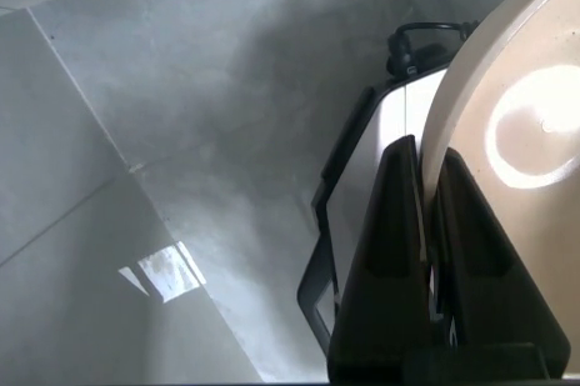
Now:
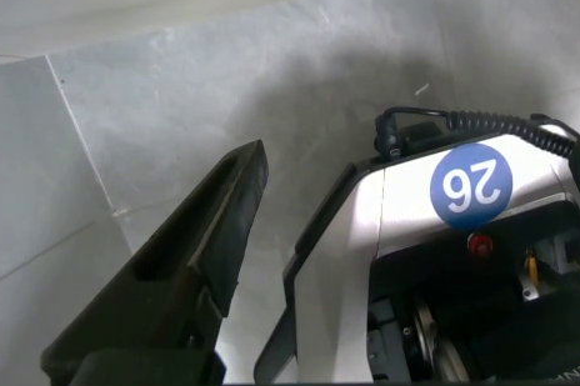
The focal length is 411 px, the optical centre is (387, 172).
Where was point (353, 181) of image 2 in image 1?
[374, 101]
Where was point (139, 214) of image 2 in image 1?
[154, 168]
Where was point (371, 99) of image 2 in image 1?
[372, 27]
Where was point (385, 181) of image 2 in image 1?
[406, 97]
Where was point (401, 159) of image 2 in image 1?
[420, 74]
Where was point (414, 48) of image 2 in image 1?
out of view
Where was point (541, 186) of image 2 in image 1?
hidden
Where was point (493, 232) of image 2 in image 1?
hidden
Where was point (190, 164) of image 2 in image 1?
[198, 112]
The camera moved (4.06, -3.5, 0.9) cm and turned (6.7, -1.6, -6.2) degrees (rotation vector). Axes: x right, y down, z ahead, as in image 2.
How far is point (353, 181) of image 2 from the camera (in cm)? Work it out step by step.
In image 1: (374, 101)
Lens distortion: small
Without the rotation = (374, 101) rotated by (-6.7, 1.6, 6.2) degrees = (391, 149)
Parallax in x = 391 - 353 = 38 px
Pixels from centre = 391 - 387 = 4 px
Depth = (focal length * move right - pixels from centre * move ahead) / parallax = (411 * 4.06 - 4 * 0.9) / 38 = (1668.66 - 3.6) / 38 = 1665.06 / 38 = 43.8 cm
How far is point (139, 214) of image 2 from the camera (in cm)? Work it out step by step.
In image 1: (154, 168)
Lens distortion: small
Without the rotation = (154, 168) rotated by (-6.7, 1.6, 6.2) degrees = (168, 192)
Parallax in x = 168 - 139 = 29 px
Pixels from centre = 168 - 387 = -219 px
Depth = (focal length * move right - pixels from centre * move ahead) / parallax = (411 * 4.06 - (-219) * 0.9) / 29 = (1668.66 - (-197.1)) / 29 = 1865.76 / 29 = 64.3 cm
